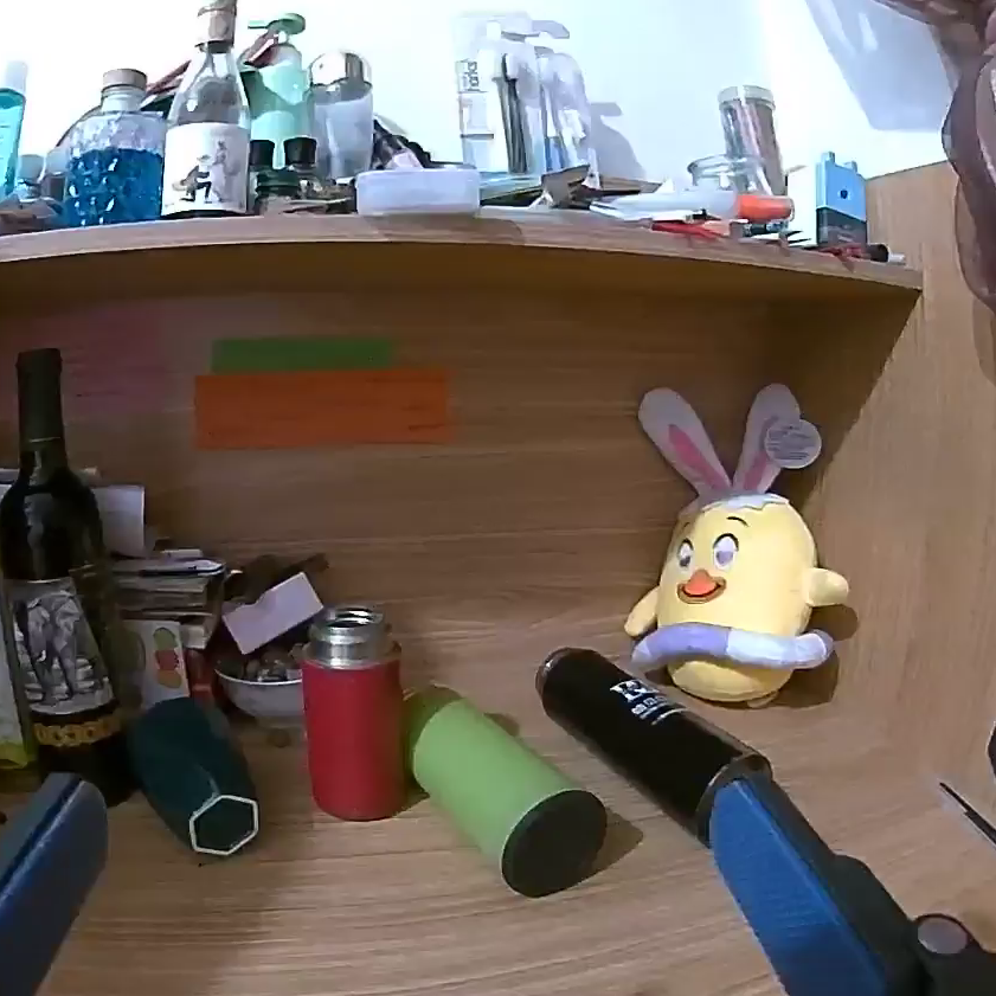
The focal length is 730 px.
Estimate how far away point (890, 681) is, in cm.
48.6
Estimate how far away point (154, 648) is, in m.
0.492
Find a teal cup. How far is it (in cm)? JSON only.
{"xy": [193, 778], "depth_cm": 39.0}
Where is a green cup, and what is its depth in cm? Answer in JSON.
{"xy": [502, 795], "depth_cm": 36.8}
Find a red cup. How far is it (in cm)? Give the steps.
Position in the image: (351, 715)
Opposite edges: (346, 607), (362, 821)
Size in the image = sqrt((362 - 346)^2 + (821 - 607)^2) = 215 px
True size: about 13.4 cm
Distance = focal length * true size / size in the image = 730 * 13.4 / 215 = 45.5 cm
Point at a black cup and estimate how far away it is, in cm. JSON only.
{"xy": [643, 732], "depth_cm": 43.8}
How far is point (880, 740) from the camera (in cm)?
49.1
